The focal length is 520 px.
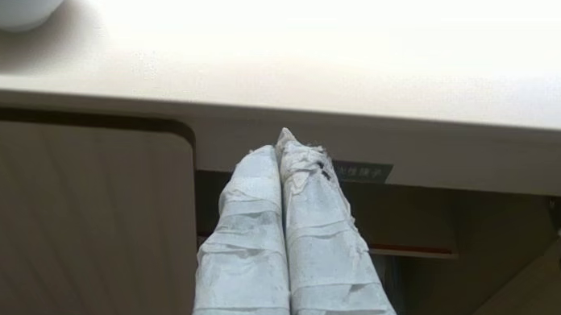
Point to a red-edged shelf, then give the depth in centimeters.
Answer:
(412, 250), 84.5 centimeters

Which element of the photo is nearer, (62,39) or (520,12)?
(62,39)

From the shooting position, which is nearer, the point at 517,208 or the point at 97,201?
the point at 97,201

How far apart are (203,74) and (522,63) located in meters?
0.28

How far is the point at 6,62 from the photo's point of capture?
0.40m

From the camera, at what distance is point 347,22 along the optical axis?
0.47 meters

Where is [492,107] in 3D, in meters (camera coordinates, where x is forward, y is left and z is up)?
(0.429, -0.167, 0.039)

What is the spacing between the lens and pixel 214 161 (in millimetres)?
464

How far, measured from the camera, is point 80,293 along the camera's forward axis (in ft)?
2.28

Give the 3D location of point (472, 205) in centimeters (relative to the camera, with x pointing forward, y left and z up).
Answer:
(80.4, -28.7, -7.2)

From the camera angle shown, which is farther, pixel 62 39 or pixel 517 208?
pixel 517 208

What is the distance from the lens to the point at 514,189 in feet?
1.68

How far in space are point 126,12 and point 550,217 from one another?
515 millimetres

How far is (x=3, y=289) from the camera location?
2.272 ft

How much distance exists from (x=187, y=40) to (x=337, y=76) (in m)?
0.13

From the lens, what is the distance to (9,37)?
1.363 feet

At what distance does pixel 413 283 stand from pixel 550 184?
0.53 metres

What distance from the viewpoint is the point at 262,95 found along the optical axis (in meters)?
0.41
